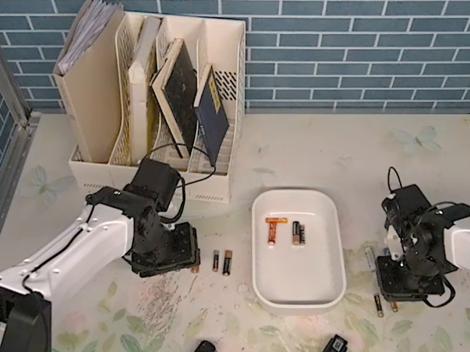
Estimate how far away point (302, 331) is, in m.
0.894
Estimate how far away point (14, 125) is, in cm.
126.6
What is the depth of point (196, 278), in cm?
95.8
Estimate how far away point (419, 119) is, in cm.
122.7
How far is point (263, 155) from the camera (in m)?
1.148
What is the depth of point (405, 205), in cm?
76.1
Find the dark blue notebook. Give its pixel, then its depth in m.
(209, 117), 1.035 m
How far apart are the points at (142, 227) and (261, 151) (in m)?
0.540
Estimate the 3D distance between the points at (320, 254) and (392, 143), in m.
0.355
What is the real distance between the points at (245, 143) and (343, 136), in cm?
23.2
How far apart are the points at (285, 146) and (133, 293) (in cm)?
46.9
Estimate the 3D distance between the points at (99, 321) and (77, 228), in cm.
39.4
